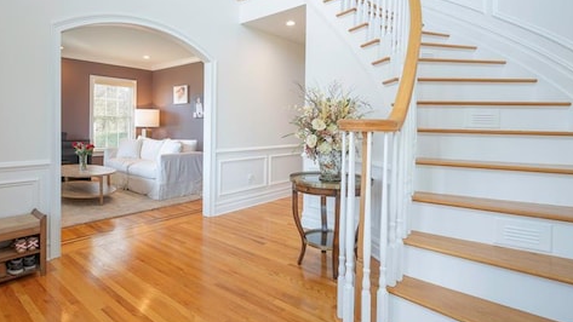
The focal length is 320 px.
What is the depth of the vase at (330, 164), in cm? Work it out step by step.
Edges: (331, 150), (331, 182)
Actual size ≈ 24.5 cm
Size in pixels = 182 - 150 = 32 px
Distance = focal length * actual size / size in pixels = 320 * 24.5 / 32 = 245.0 cm
